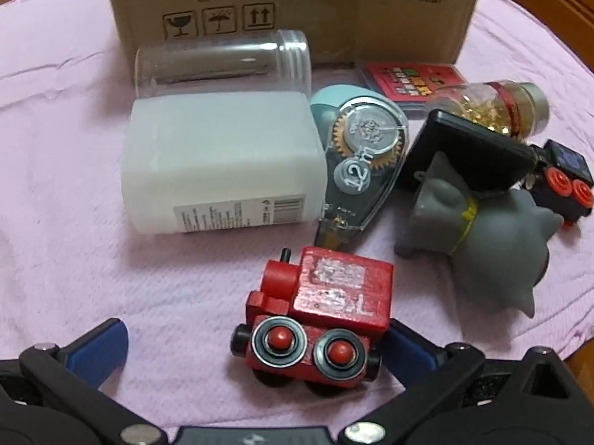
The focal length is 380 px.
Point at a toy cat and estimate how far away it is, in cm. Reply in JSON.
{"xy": [494, 240], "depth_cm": 13.0}
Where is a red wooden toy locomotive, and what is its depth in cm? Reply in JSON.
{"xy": [318, 314], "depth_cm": 12.2}
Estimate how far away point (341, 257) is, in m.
0.136
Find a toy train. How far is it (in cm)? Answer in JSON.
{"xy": [559, 183], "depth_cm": 15.9}
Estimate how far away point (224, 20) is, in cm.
20.3
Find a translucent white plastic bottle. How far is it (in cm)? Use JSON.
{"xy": [221, 148], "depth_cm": 14.9}
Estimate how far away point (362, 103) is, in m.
0.176
